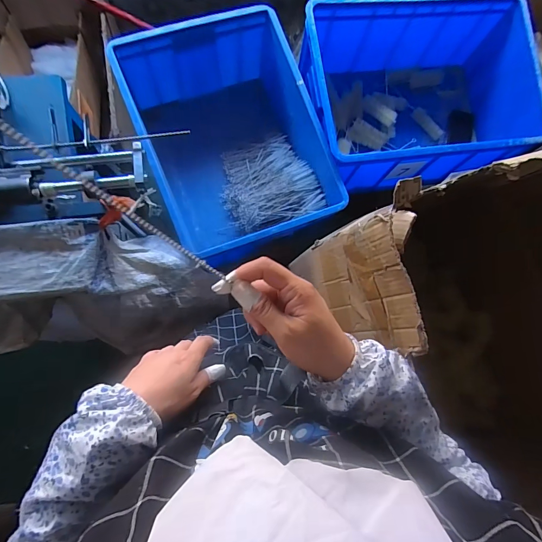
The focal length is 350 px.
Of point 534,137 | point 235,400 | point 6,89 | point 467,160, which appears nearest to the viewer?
point 235,400

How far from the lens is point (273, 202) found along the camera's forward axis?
3.100 feet

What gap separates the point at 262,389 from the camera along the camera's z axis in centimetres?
36.4

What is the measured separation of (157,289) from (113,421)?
0.509 m

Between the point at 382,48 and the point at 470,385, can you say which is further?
the point at 382,48

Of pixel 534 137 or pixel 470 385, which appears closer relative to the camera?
pixel 470 385

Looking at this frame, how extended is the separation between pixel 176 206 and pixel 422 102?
82.2cm

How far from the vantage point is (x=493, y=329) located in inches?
29.89

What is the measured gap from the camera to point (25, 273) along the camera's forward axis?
0.662 meters

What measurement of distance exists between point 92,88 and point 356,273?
1.081 m

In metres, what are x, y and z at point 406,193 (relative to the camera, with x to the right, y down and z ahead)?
(0.178, -0.097, 0.458)

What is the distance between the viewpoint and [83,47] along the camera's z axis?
3.700ft

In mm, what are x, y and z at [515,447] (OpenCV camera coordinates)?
(560, 404, 722)

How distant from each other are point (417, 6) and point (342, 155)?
1.620ft

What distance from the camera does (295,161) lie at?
39.70 inches

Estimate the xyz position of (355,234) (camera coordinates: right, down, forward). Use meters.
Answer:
(0.121, -0.048, 0.493)

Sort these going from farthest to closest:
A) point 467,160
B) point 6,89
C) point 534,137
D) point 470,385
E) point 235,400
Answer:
point 467,160
point 534,137
point 470,385
point 6,89
point 235,400

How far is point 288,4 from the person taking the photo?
1541mm

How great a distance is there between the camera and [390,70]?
1.134m

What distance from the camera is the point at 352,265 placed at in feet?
1.682

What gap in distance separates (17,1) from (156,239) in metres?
0.956

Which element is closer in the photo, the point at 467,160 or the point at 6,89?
the point at 6,89

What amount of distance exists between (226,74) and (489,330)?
0.967 m
